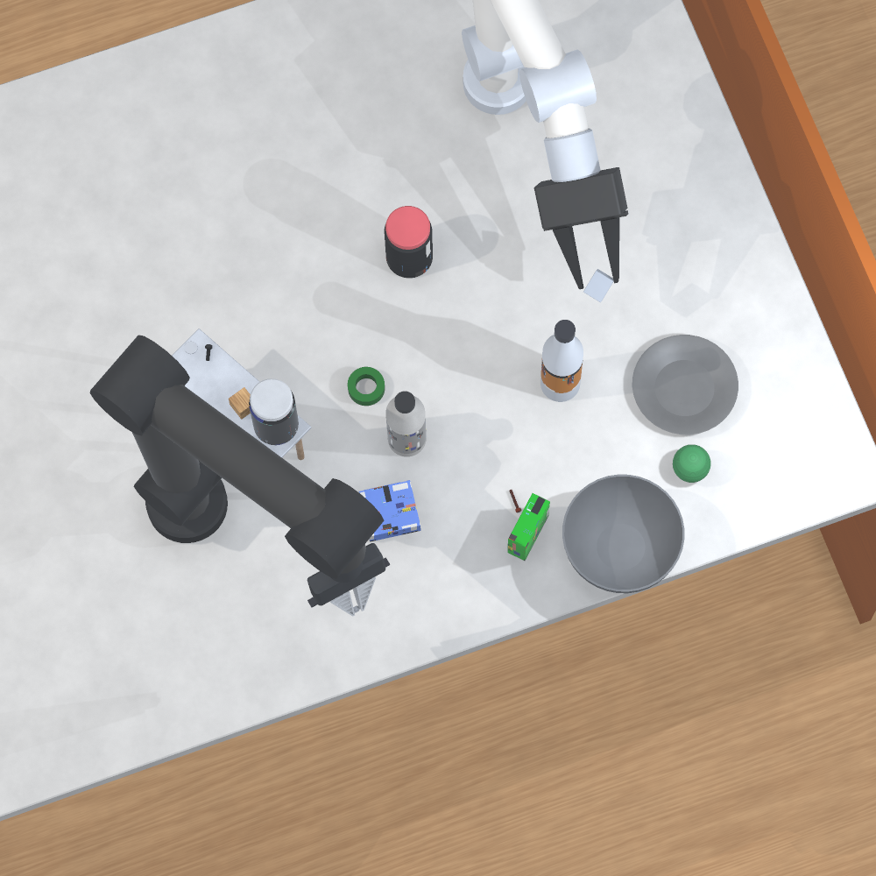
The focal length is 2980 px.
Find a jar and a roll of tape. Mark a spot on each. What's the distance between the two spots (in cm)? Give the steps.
Jar: at (273, 412), depth: about 418.8 cm
Roll of tape: at (363, 375), depth: about 448.6 cm
Gap in the image plane: about 13.1 cm
Depth gap = 448.6 - 418.8 = 29.8 cm
Total distance = sqrt(gap in the image plane^2 + depth gap^2) = sqrt(13.1^2 + 29.8^2) = 32.6 cm
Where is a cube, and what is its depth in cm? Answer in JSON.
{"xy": [240, 403], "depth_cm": 428.6}
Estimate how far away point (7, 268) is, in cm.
456.3
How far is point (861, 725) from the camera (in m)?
5.095
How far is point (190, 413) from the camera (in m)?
3.952
